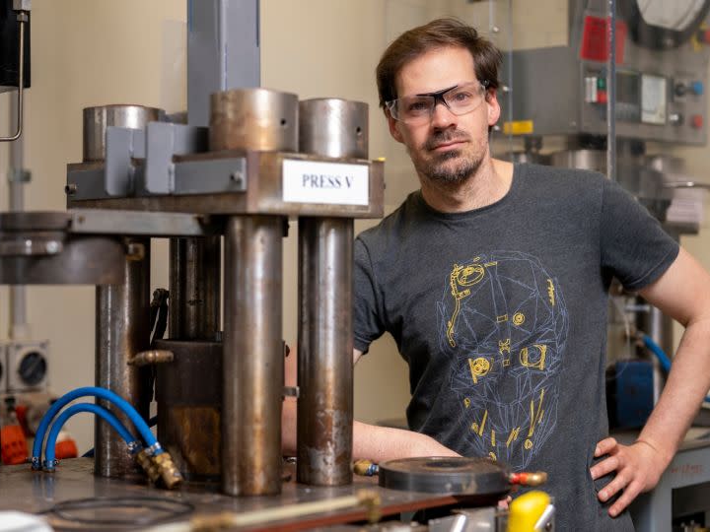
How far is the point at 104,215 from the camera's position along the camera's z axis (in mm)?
1131

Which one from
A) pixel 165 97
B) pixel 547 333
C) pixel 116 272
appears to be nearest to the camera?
pixel 116 272

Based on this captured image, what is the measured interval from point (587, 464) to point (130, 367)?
0.82 m

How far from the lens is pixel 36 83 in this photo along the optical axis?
278 centimetres

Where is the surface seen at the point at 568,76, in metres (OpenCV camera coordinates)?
(0.52, -0.47, 2.71)

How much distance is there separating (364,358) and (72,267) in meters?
1.92

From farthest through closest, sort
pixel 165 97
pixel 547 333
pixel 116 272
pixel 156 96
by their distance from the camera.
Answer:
1. pixel 156 96
2. pixel 547 333
3. pixel 165 97
4. pixel 116 272

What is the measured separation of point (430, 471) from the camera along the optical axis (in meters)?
1.22

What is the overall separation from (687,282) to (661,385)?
2.76 ft

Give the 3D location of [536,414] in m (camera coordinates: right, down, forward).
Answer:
(0.30, 0.24, 1.80)

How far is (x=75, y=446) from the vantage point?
2.56m

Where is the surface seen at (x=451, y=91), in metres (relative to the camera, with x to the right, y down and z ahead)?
(0.16, -0.30, 1.88)

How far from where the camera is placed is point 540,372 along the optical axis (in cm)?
181

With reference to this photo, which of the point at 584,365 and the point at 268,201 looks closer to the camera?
the point at 268,201

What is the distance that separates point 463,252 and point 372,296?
18cm

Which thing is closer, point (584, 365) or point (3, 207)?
point (584, 365)

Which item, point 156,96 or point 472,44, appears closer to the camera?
point 472,44

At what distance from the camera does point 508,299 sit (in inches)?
72.2

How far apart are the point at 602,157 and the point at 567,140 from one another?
10cm

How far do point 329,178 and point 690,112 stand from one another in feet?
6.36

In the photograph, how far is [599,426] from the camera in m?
1.88

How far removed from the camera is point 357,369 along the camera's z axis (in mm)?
3020

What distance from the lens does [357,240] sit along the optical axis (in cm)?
201
